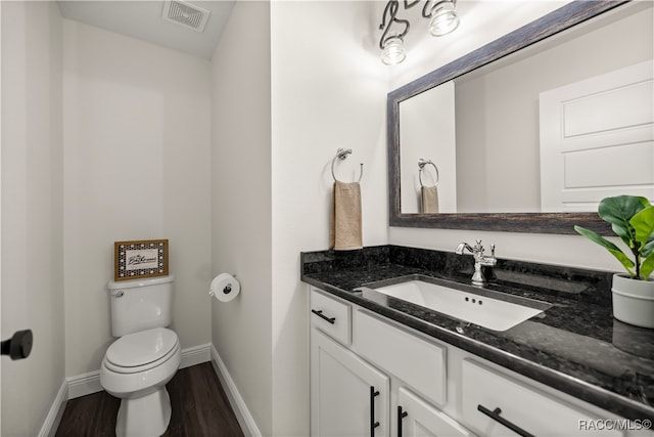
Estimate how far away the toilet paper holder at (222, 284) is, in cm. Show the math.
Opposite edges: (210, 282), (236, 282)
Actual size ≈ 14.8 cm
Apparent size = 236 − 210 = 26 px
Focal length ≈ 290 px
Depth = focal length × actual size ÷ apparent size = 290 × 14.8 ÷ 26 = 165.1 cm
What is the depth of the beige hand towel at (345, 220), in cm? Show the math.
Opposite edges: (346, 182), (346, 250)
Actual size ≈ 33.0 cm
Apparent size = 250 − 182 = 68 px
Depth = focal length × actual size ÷ apparent size = 290 × 33.0 ÷ 68 = 140.7 cm
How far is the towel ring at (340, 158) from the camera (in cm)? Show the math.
Opposite edges: (338, 149), (338, 180)
Actual size ≈ 15.6 cm
Apparent size = 180 − 149 = 31 px
Depth = focal length × actual size ÷ apparent size = 290 × 15.6 ÷ 31 = 145.9 cm
